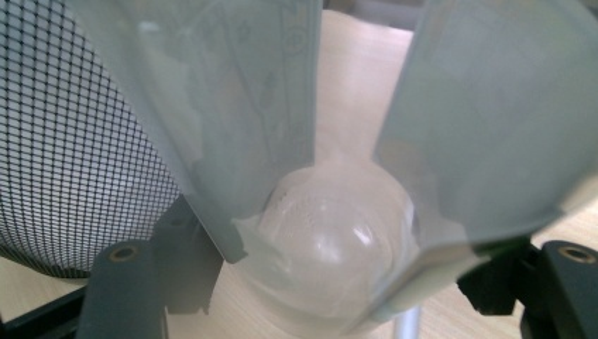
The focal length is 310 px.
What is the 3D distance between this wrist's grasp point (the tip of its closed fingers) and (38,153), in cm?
15.3

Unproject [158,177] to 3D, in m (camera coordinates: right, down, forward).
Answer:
(-0.092, 0.005, 0.201)

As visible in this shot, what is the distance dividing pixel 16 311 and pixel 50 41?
7.45 inches

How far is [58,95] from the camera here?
5.89 inches

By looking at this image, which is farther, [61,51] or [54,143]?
[54,143]

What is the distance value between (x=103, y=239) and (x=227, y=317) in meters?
0.10

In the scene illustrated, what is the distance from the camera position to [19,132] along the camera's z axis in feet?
0.49

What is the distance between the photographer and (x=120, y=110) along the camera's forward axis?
0.17 metres

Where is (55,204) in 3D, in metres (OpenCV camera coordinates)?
(-0.141, 0.020, 0.176)

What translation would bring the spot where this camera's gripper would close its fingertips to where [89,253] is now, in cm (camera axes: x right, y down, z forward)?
(-14.9, 5.0, 9.2)

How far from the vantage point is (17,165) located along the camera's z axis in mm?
159

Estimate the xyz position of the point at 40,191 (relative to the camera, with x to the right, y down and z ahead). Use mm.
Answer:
(-144, 12, 169)

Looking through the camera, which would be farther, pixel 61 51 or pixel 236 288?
pixel 236 288

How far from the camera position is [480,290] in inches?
2.95

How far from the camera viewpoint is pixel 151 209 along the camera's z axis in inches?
8.28

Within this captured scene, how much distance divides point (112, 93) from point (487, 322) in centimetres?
24.6

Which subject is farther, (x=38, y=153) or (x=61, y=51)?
(x=38, y=153)

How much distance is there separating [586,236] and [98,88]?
0.31m

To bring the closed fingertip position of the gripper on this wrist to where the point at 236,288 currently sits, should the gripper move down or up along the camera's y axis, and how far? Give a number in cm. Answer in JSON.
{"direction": "down", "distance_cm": 7.4}

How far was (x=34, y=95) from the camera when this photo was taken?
0.14 metres

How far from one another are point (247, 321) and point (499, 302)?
0.15m

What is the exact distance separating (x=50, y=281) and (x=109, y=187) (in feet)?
0.34

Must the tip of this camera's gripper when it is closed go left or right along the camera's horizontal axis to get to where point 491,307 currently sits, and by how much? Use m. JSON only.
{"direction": "right", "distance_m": 0.038}

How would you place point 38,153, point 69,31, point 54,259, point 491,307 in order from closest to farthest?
point 491,307, point 69,31, point 38,153, point 54,259

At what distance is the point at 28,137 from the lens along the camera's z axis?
0.503ft

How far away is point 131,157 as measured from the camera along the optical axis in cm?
18.4

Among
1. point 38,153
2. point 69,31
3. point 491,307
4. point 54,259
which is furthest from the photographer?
point 54,259
